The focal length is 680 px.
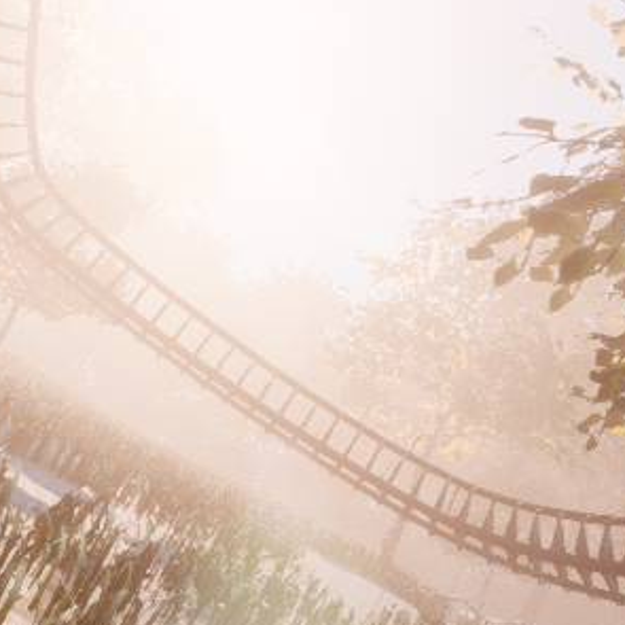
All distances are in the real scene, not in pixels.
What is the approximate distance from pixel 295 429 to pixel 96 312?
15.0 m

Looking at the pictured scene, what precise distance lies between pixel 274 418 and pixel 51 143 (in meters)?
30.1

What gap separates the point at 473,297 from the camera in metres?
44.2

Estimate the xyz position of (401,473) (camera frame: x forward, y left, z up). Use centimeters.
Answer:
(7109, -936, -1756)

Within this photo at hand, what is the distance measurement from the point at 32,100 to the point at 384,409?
36.7m

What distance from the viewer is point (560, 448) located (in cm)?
3941

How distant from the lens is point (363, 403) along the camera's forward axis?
46.7 meters

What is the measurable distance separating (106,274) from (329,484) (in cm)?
3783

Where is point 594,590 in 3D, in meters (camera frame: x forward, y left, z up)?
(18.47, -7.86, -7.86)

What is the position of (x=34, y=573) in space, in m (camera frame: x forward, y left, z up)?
(9.07, 3.97, -3.74)

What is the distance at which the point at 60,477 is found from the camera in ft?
54.4

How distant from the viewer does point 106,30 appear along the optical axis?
6453cm

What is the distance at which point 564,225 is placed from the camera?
25.7ft

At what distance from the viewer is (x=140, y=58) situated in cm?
6797

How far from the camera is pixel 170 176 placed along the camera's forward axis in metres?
59.9

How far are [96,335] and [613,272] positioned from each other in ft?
179

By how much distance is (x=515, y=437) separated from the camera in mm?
40061
